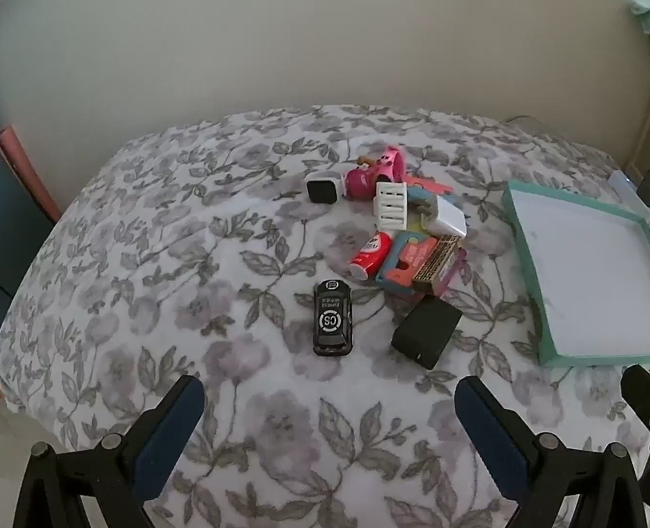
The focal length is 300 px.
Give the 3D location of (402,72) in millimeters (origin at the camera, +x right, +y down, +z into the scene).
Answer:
(152, -389, 491)

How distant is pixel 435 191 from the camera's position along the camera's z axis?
0.32 meters

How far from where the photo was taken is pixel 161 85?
1.892ft

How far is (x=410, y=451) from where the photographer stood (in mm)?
188

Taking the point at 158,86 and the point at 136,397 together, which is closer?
the point at 136,397

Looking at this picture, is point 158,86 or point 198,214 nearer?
point 198,214

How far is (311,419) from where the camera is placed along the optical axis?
21.4 centimetres

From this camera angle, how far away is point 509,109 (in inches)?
18.78

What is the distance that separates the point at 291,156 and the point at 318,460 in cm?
40.9

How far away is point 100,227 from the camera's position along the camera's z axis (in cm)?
43.1

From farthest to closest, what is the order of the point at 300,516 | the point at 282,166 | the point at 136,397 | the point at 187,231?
the point at 282,166, the point at 187,231, the point at 136,397, the point at 300,516

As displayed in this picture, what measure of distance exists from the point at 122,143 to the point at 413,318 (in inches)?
38.01

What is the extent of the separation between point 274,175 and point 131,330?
0.29 m

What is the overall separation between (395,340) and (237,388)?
14.3 cm

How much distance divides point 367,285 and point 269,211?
0.536 ft

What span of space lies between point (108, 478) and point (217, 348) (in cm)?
22.5

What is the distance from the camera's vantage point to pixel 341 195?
1.216ft

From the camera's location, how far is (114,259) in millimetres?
367

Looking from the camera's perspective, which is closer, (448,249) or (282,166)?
(448,249)

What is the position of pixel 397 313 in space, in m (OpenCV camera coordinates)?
(0.067, 0.045, 0.263)

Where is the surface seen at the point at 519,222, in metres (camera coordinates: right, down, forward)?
(0.213, -0.051, 0.275)

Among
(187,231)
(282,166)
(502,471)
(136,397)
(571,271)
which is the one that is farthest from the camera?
(282,166)

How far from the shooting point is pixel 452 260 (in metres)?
0.26
